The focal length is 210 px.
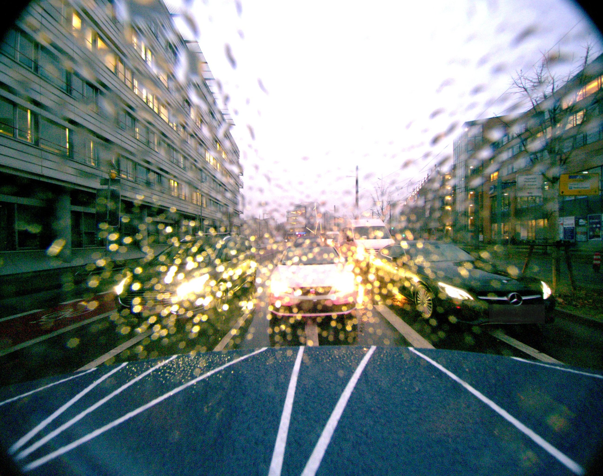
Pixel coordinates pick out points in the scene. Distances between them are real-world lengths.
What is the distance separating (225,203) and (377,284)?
35.1 meters

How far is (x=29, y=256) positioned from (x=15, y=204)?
94.8 inches

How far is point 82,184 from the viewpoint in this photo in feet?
37.5

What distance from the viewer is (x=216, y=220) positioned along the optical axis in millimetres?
32525

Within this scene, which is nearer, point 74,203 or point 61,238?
point 61,238

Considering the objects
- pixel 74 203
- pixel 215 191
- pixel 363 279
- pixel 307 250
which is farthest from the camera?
pixel 215 191

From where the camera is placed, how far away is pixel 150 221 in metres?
18.7

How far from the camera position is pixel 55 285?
27.4 feet

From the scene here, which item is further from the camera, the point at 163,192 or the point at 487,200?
the point at 487,200

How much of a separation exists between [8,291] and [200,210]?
2011 centimetres

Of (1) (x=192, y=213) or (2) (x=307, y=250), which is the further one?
(1) (x=192, y=213)

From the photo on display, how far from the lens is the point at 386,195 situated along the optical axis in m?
16.4

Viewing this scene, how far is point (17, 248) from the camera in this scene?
9.63 metres

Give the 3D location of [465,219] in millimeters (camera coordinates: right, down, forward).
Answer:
(40037, -5175, 52077)

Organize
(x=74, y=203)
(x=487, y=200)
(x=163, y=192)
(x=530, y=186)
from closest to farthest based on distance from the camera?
(x=74, y=203)
(x=163, y=192)
(x=530, y=186)
(x=487, y=200)

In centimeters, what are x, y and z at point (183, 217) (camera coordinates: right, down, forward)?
(-1295, -247, 2306)

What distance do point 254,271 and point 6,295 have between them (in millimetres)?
7972

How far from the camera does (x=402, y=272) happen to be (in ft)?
15.7

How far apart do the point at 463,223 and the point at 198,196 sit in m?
60.1

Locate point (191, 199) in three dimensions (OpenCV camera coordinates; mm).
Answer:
(-12519, -4640, 23918)

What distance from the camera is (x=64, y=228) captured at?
1094 cm

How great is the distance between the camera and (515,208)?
4011cm

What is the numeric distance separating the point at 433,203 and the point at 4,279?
86010mm
